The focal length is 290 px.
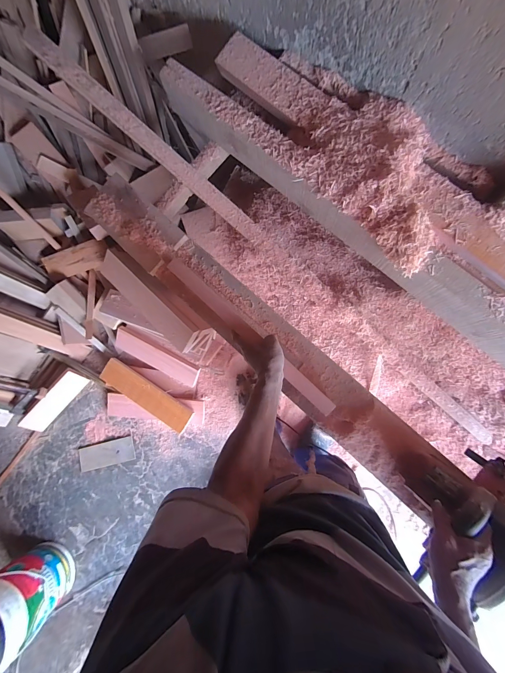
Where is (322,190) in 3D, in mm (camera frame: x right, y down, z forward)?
(174, -361, 712)

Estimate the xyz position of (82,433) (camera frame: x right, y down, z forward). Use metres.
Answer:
(-0.835, 0.478, 1.412)

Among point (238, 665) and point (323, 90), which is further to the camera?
point (323, 90)

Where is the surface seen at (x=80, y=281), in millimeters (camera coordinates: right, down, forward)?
(-814, -259, 1358)

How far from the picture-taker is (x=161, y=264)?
2.516ft

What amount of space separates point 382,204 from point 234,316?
426 mm

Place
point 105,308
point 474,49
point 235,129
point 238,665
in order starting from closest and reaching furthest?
point 238,665
point 474,49
point 235,129
point 105,308

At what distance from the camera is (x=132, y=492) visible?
135.0 cm

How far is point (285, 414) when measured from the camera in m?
1.31

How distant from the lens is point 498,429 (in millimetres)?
1218

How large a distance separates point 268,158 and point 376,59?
0.30 meters

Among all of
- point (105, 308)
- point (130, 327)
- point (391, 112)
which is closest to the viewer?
point (391, 112)

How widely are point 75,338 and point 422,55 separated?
5.038 feet

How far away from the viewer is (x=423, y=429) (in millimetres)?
1252

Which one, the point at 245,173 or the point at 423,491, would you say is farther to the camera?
the point at 245,173

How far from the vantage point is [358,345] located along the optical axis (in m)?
1.21

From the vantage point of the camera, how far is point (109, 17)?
0.85m

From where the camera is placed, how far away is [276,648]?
17.7 centimetres

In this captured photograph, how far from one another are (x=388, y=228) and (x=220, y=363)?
91.4 cm

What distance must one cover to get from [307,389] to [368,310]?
0.59 meters

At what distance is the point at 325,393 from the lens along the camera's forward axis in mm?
688

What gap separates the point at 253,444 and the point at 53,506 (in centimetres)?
146.0

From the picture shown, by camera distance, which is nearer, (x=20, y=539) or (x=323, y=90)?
(x=323, y=90)
